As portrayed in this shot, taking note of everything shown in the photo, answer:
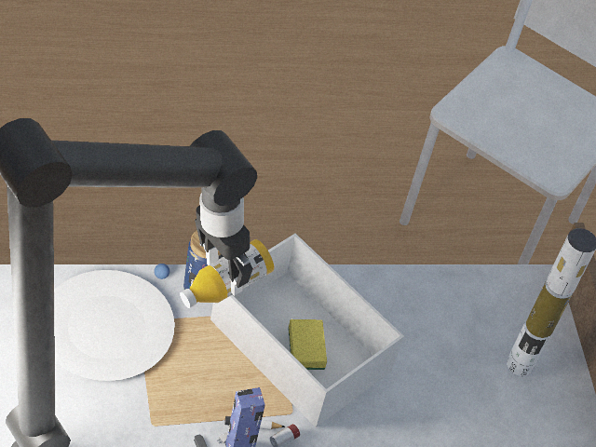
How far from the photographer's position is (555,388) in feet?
8.19

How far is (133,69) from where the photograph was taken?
13.496ft

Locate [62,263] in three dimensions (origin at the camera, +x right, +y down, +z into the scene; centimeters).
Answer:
(-65.4, 11.0, 358.9)

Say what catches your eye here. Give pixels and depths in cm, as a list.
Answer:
- can (525, 353): 244.2 cm
- box (246, 418): 218.6 cm

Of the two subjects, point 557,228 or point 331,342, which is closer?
point 331,342

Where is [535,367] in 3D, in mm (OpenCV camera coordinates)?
(463, 281, 2522)

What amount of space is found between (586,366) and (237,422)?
75.6 cm

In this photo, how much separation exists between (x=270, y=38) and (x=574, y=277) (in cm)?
224.1

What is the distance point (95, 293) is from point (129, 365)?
0.585ft

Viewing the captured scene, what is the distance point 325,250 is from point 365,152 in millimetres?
430

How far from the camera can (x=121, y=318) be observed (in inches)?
96.37

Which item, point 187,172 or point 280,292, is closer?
point 187,172

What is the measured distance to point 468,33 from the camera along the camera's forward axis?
14.629 ft

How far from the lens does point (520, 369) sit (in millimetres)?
2482

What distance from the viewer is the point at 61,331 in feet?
7.90

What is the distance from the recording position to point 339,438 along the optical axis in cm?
235.7

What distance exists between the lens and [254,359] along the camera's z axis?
7.938 feet
